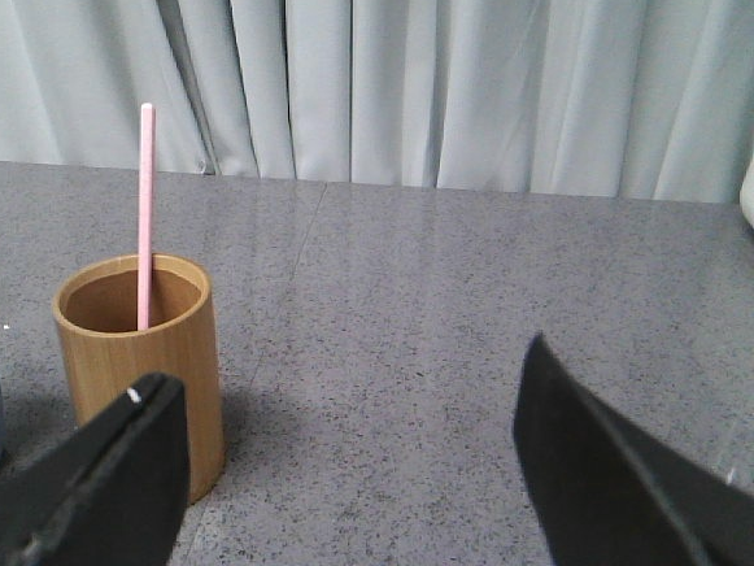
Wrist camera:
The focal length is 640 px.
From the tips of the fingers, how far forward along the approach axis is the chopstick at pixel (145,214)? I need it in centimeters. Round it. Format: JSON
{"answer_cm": 25}
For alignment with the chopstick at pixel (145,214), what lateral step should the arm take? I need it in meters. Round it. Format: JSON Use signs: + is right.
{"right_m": -0.11}
